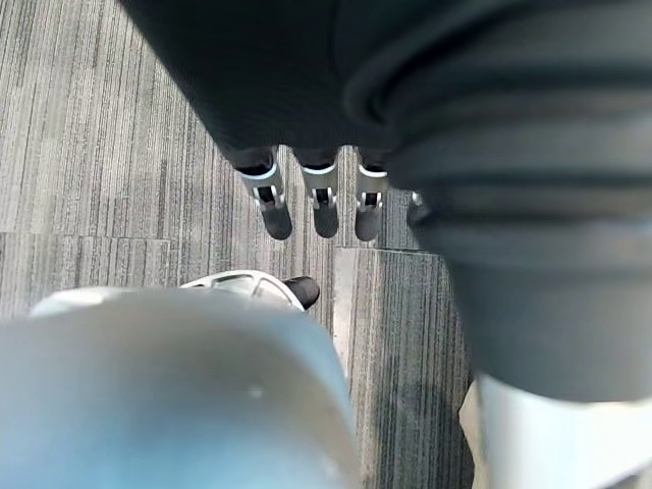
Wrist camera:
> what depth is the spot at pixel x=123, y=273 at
538 mm.
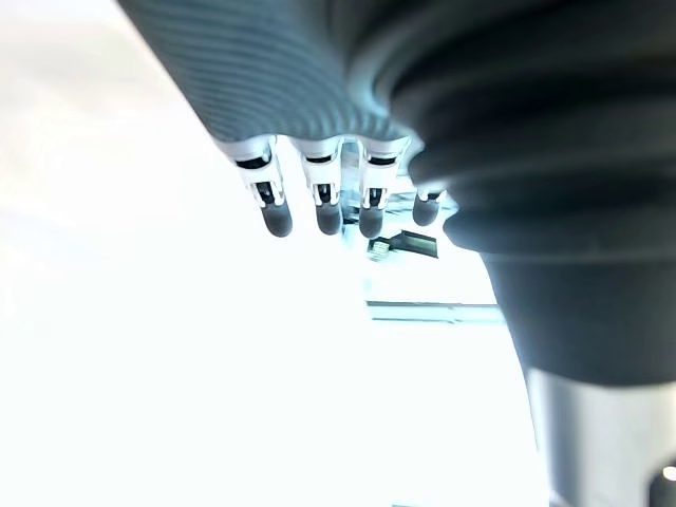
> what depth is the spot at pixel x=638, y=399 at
62 mm.
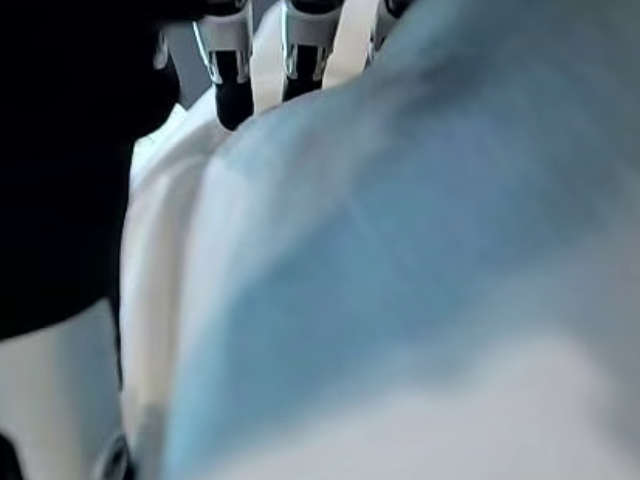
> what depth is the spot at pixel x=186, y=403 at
82 mm.
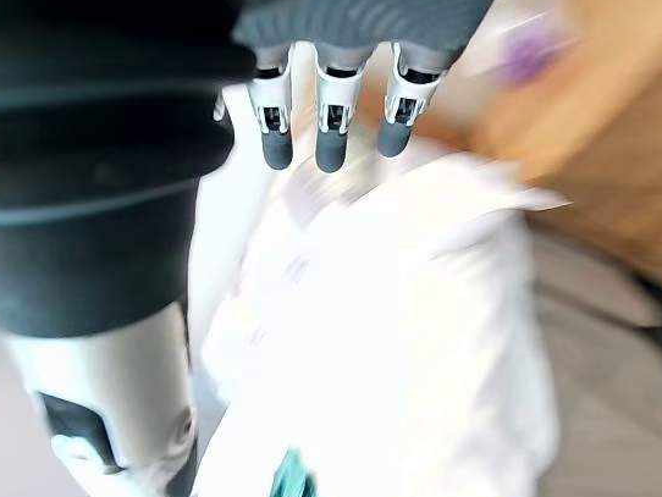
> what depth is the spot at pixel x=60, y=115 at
46 mm.
